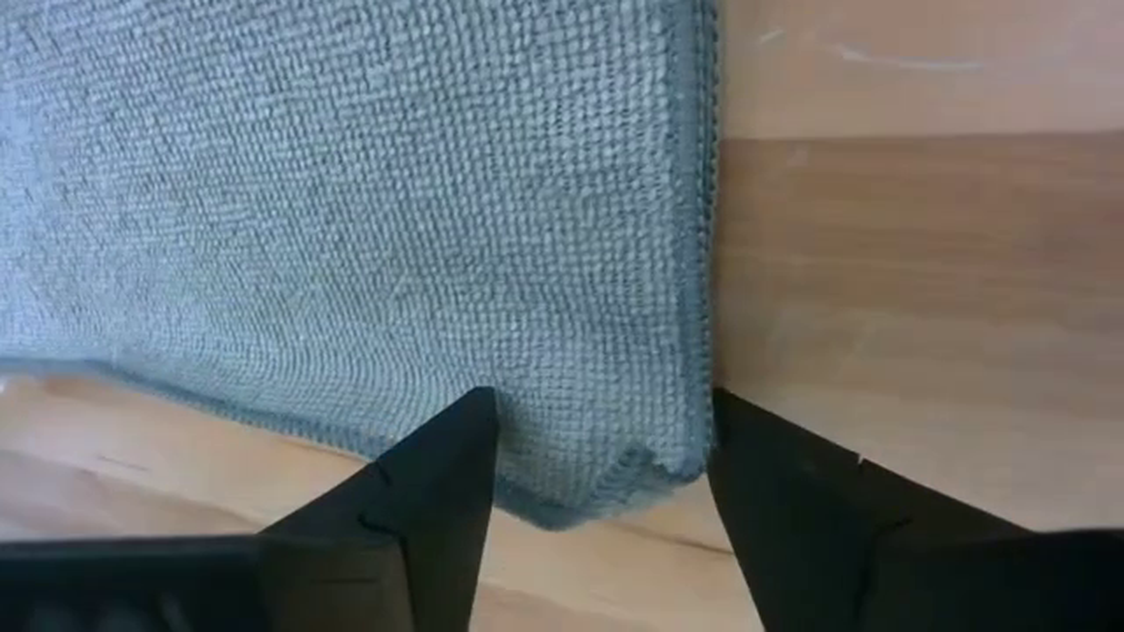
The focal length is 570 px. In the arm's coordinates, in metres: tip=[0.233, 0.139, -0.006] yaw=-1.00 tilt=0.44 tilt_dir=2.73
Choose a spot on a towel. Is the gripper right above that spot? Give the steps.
Towel: pixel (606, 473)
Where the gripper would land: (612, 415)
Error right in the picture: about 0.000 m
Error up in the picture: about -0.013 m
Picture right, in the arm's axes = (cos(yaw), sin(yaw)) = (cos(-1.00), sin(-1.00)) = (0.540, -0.841)
Picture up, in the arm's axes = (-sin(yaw), cos(yaw)) = (0.841, 0.540)
Move = error right * picture right + error up * picture up = 0.000 * (0.540, -0.841) + (-0.013) * (0.841, 0.540) = (-0.011, -0.007) m
Target = tip + move = (0.233, 0.139) + (-0.011, -0.007) = (0.222, 0.132) m
Length of the move = sqrt((-0.011)^2 + (-0.007)^2) = 0.013 m
Lined up (within 0.02 m)? 0.013 < 0.02, so yes
